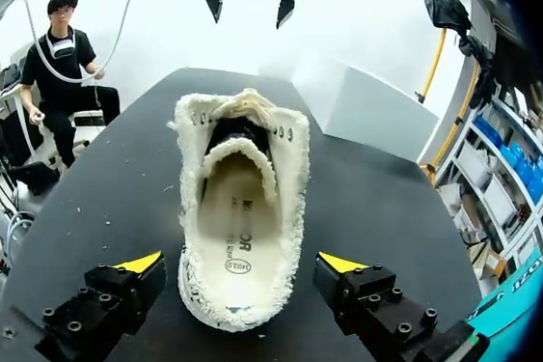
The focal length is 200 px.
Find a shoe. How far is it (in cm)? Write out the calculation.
Pixel: (244, 145)
Edges: (182, 213), (304, 206)
Size in pixels = sqrt((304 - 182)^2 + (213 - 206)^2) = 122 px
Actual size ≈ 7.3 cm
Distance = focal length * actual size / size in pixels = 200 * 7.3 / 122 = 12.0 cm
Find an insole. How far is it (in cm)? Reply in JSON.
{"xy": [237, 245], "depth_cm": 13.6}
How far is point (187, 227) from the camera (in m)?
0.111
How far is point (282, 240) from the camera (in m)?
0.123
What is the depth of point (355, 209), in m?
0.220
